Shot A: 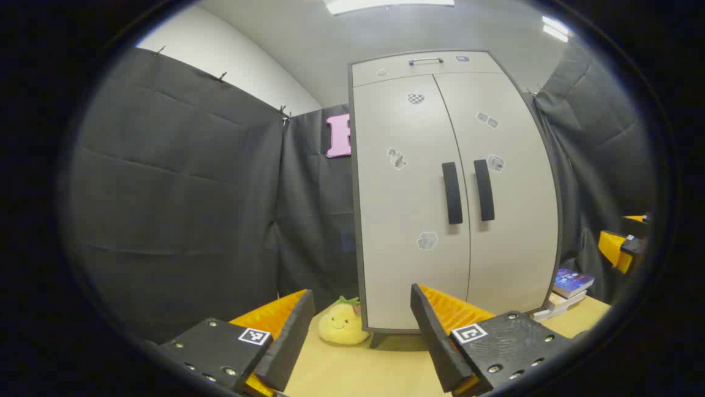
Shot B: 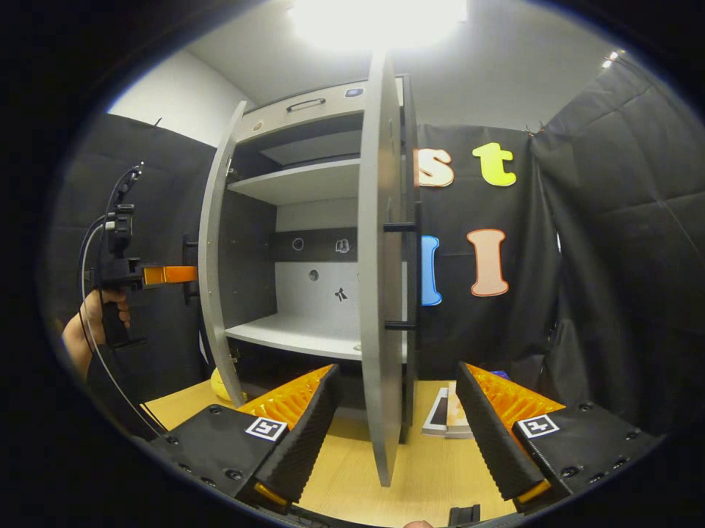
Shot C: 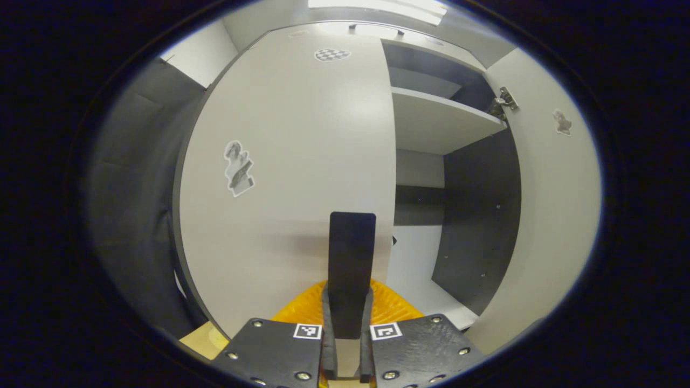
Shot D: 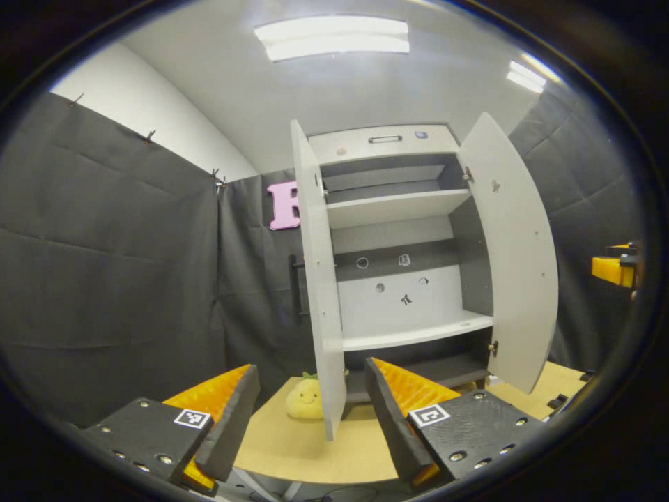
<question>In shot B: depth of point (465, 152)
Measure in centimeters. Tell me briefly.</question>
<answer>89.0 cm from the camera.</answer>
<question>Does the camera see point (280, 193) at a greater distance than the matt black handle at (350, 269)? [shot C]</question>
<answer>Yep.</answer>
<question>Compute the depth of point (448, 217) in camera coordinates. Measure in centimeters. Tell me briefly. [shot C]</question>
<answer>The camera is 37.4 cm from point (448, 217).</answer>
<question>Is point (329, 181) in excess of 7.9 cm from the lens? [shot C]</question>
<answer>Yep.</answer>
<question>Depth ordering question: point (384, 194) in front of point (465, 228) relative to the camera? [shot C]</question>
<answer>Yep.</answer>
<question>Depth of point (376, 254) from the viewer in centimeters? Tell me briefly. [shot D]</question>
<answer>Depth: 75.1 cm.</answer>
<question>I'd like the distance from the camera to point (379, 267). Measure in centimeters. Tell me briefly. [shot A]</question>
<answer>I'd say 49.9 cm.</answer>
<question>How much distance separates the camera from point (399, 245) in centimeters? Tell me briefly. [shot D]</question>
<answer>It's roughly 74.3 cm from the lens.</answer>
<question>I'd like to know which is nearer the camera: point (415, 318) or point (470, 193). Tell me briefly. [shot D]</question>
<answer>I'd say point (470, 193).</answer>
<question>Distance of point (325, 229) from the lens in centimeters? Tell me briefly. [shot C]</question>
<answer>Roughly 13.6 cm from the viewpoint.</answer>
